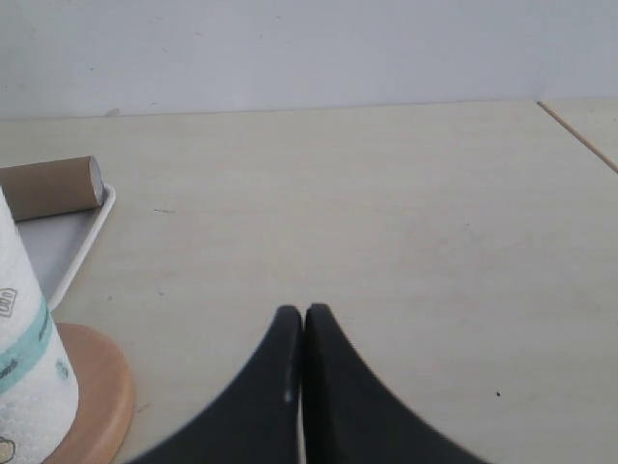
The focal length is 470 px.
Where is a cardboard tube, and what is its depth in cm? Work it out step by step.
Location: (63, 186)
Edges: (48, 161), (55, 214)
Size in the image = sqrt((55 - 48)**2 + (214 - 161)**2) = 53 px
Real size ~ 4.9 cm
Distance = focal length * real size / size in the image = 470 * 4.9 / 53 = 43.5 cm
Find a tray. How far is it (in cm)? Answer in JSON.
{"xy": [59, 242], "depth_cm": 42.6}
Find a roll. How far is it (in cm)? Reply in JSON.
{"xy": [40, 391], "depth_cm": 22.4}
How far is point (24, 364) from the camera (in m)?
0.210
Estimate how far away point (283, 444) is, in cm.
6.3
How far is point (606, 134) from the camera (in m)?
0.579
